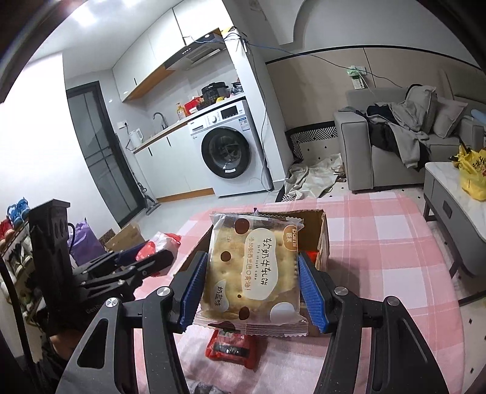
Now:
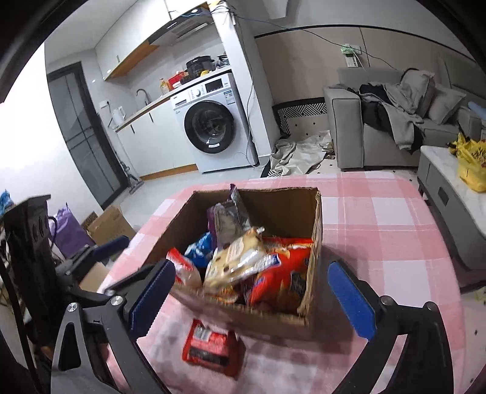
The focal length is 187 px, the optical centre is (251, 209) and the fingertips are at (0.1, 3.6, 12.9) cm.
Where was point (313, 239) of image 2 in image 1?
[318, 251]
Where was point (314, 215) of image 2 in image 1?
[320, 231]
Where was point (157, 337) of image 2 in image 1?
[182, 339]
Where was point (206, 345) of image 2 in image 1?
[229, 340]
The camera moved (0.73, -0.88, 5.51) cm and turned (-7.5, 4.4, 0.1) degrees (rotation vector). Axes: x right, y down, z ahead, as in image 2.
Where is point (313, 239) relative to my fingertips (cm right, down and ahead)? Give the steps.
Same point in image 1: (318, 251)
Lens distortion: too large to triangulate
Depth by eye ~ 15.8 cm
Right of the camera ~ 5.5 cm
Down from the camera ~ 2.7 cm
From the fingertips = (right, down, depth) - fingertips = (5.5, 2.7, 15.8) - (0.1, 3.6, 12.9) = (5.4, -0.9, 2.9) cm
Would closing now pinch that exact spot? no
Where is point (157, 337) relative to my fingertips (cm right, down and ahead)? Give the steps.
Same point in image 1: (182, 339)
Lens distortion: too large to triangulate
Depth by eye ~ 20.8 cm
Right of the camera ~ -14.5 cm
Down from the camera ~ 19.8 cm
From the fingertips = (right, down, depth) - fingertips = (-14.5, 19.8, 20.8) - (0.1, 3.6, 12.9) = (-14.6, 16.2, 7.9) cm
Would closing now pinch that exact spot? no
